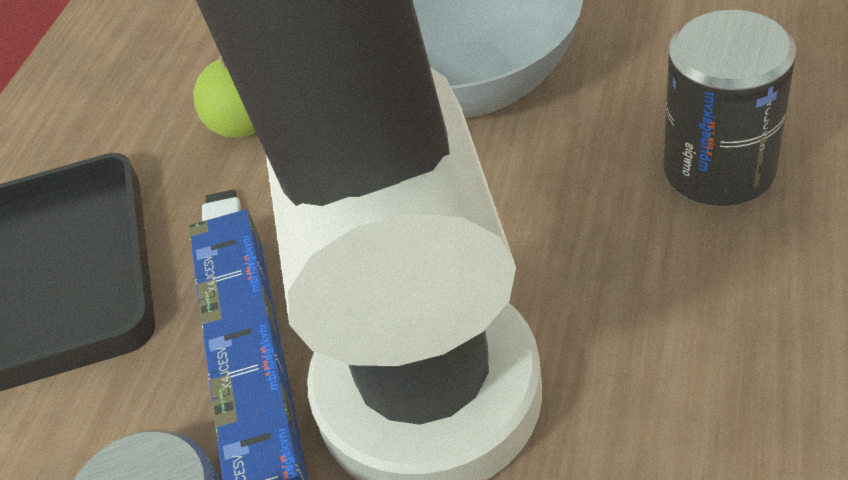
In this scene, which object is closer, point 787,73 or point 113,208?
point 787,73

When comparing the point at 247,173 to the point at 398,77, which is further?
the point at 247,173

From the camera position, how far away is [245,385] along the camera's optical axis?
1.952 ft

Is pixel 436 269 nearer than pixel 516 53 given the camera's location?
Yes

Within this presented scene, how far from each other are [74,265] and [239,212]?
0.439 ft

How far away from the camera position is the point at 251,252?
0.66 m

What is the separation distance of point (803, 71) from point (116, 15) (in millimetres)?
589

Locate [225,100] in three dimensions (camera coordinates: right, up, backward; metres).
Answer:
(-0.146, 0.102, -0.753)

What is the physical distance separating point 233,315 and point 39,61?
40.2 centimetres

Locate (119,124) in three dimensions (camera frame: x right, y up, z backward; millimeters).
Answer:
(-245, 93, -827)

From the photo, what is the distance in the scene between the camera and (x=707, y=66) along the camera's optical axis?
24.05 inches

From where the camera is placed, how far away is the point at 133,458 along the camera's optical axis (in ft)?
1.89

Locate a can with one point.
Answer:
(726, 106)

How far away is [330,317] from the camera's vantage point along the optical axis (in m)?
0.46

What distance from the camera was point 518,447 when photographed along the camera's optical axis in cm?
57.5

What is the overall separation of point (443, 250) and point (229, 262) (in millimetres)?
260

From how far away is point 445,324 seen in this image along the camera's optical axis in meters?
0.47

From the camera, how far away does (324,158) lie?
0.41m
